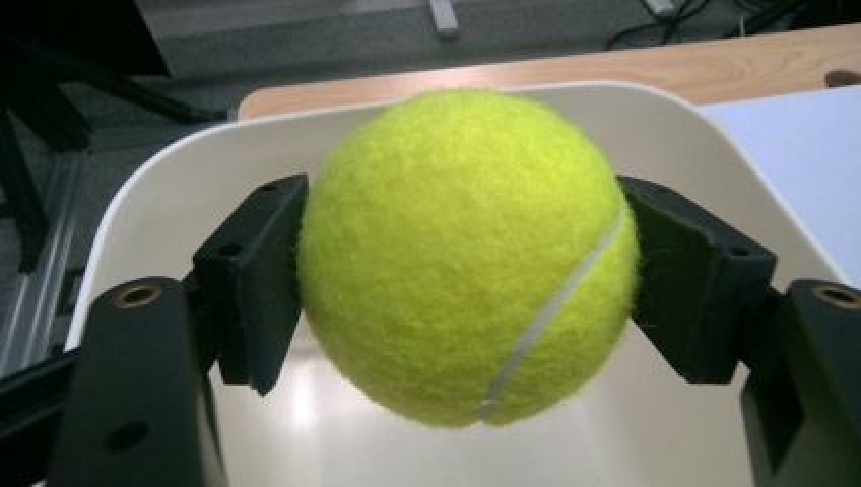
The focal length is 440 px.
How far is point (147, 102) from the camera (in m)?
1.142
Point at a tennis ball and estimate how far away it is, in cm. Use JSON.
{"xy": [468, 258], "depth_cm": 5.4}
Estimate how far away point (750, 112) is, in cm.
35.1
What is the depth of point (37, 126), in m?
1.079
